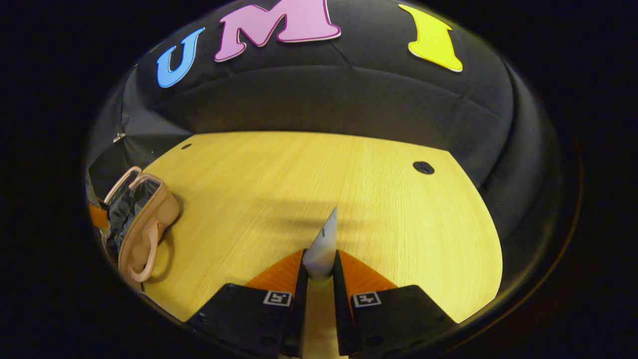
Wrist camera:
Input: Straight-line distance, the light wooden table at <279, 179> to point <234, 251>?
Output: 6.6 inches
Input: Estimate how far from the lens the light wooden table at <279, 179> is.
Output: 11.6 inches
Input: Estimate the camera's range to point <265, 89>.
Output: 13.9 inches
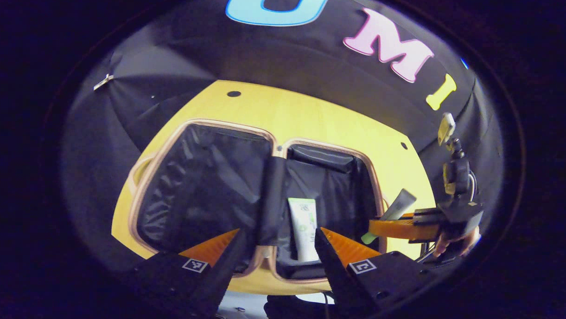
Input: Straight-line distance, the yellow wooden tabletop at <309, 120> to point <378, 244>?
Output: 18.2 inches
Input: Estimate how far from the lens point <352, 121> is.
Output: 22.3 inches
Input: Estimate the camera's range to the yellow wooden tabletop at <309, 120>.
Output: 19.6 inches
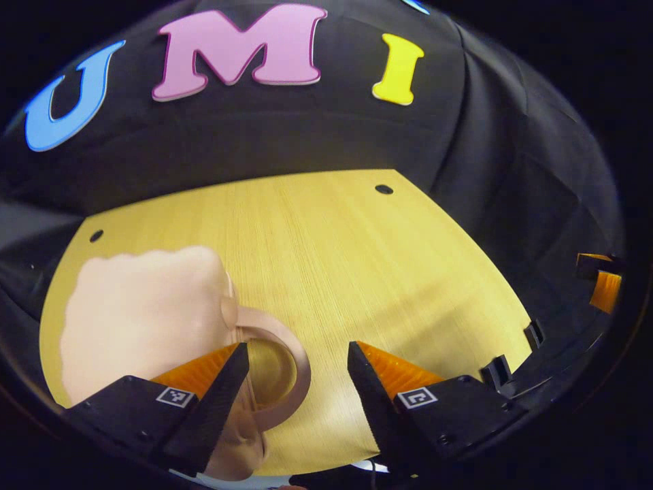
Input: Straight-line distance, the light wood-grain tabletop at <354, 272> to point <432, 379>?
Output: 11.9 inches
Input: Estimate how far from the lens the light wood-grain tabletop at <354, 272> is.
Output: 15.0 inches
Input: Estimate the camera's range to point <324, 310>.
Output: 12.6 inches
